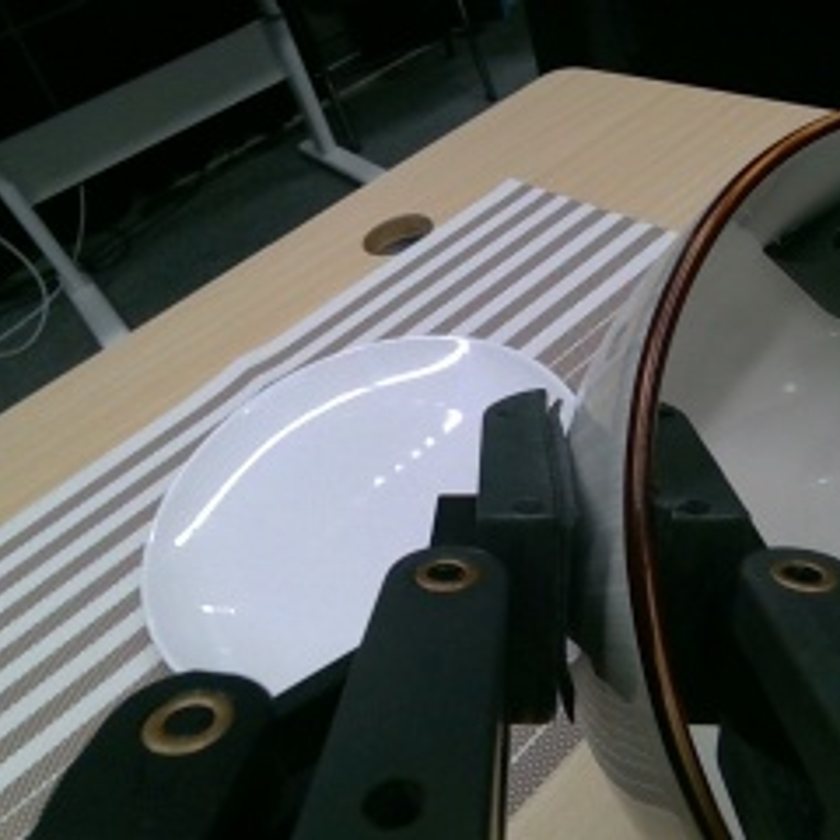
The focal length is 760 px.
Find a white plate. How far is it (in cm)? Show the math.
Pixel: (299, 498)
Endpoints: (170, 664), (464, 340)
Size in pixels = √((464 - 170)² + (664 - 340)²) = 438 px
Actual size ≈ 19.8 cm
Distance from the camera = focal length · actual size / size in pixels = 760 · 19.8 / 438 = 34.4 cm
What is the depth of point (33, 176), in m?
1.702
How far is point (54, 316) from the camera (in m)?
1.841
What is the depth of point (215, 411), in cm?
42.3
